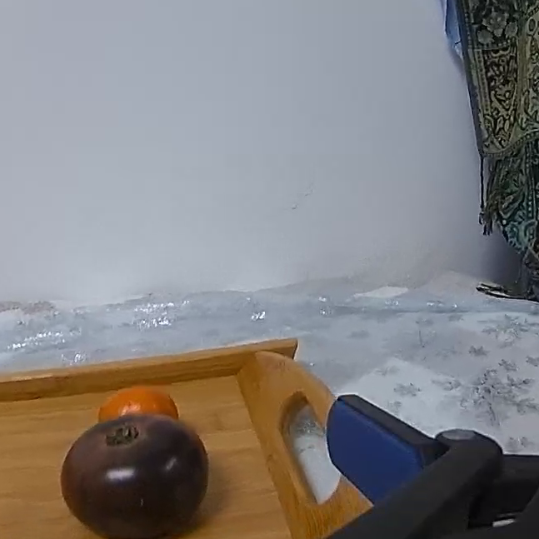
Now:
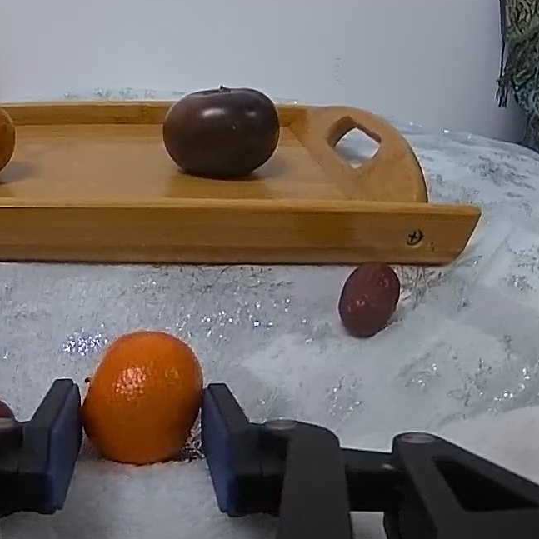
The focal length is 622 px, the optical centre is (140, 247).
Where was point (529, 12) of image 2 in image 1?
[508, 120]
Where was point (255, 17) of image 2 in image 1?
[196, 179]
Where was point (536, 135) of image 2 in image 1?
[531, 274]
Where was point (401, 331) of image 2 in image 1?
out of view
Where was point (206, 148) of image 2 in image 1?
[113, 520]
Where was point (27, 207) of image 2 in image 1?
out of view
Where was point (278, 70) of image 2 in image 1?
[230, 235]
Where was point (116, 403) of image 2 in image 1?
out of view
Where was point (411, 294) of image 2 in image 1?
out of view
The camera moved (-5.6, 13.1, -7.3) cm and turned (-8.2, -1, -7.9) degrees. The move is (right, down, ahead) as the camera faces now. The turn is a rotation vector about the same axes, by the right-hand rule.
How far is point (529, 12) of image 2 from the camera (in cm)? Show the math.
In image 1: (508, 120)
Lens distortion: too large to triangulate
Depth by eye ≈ 62.8 cm
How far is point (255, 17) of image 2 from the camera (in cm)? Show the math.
In image 1: (196, 179)
Lens distortion: too large to triangulate
Depth by eye ≈ 75.2 cm
